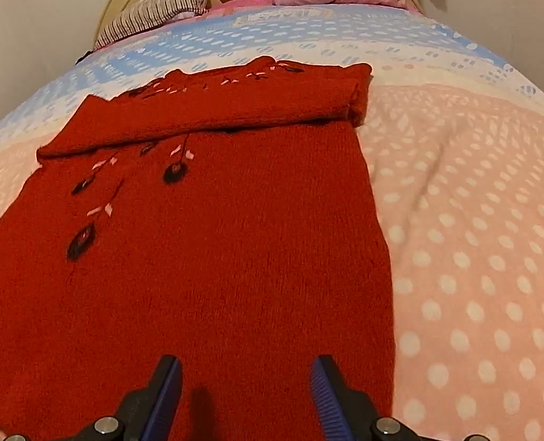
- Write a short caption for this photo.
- Partly folded red knit garment on a bed
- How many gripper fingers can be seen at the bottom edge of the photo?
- Two gripper fingers can be seen.
- Report the depth value at point (299, 115). Measure in millimeters.
- 276 millimeters or so.
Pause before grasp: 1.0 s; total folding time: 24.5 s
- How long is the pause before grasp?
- 1.0 s
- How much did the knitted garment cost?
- The photo can't show what the garment cost, so I can't tell.
